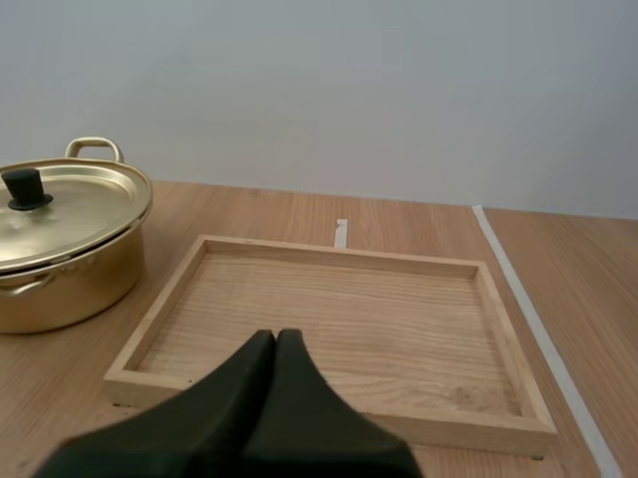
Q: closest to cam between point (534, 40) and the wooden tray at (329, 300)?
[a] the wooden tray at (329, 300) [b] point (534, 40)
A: [a]
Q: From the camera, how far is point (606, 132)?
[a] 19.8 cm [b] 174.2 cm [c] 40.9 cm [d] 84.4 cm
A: [c]
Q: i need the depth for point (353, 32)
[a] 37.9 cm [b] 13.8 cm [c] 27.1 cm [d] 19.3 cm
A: [a]
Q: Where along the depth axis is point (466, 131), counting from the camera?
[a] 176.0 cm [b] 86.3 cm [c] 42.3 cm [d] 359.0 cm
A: [c]
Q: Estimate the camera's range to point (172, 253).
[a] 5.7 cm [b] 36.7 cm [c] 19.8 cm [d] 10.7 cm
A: [b]
